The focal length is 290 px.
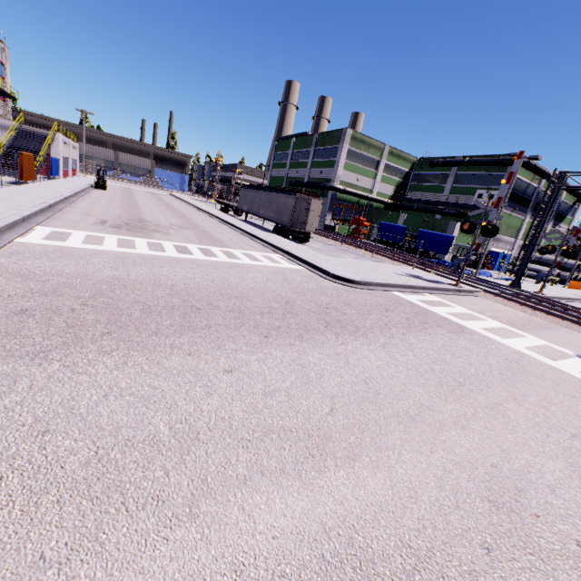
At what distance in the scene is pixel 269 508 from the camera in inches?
106

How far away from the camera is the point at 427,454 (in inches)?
150

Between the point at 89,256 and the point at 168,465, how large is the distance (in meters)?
8.15

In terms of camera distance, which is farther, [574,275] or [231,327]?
[574,275]

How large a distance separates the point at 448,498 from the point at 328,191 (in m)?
46.4

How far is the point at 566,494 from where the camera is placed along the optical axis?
12.0 ft

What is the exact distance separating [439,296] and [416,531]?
1354cm

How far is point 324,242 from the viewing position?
1121 inches

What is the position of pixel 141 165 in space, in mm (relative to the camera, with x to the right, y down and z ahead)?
(-38330, -32039, 74562)

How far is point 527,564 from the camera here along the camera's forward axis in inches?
107

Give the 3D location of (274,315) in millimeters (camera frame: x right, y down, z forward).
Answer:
(-403, 633, 7371)

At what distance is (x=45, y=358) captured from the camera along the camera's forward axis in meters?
4.03

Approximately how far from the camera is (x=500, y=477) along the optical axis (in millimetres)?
3676

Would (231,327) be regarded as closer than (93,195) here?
Yes

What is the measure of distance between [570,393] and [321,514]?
720cm

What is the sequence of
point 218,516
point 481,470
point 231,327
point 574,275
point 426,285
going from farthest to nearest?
1. point 574,275
2. point 426,285
3. point 231,327
4. point 481,470
5. point 218,516

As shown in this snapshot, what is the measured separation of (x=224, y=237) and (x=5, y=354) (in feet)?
49.4

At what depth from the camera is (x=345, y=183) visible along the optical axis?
1788 inches

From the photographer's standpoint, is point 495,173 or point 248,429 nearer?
point 248,429

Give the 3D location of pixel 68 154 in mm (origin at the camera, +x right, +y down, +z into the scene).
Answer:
(-30395, -18585, 39781)

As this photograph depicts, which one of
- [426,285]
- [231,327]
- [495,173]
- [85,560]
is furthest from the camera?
[495,173]

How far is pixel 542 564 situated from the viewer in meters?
2.74

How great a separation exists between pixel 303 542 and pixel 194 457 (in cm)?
131
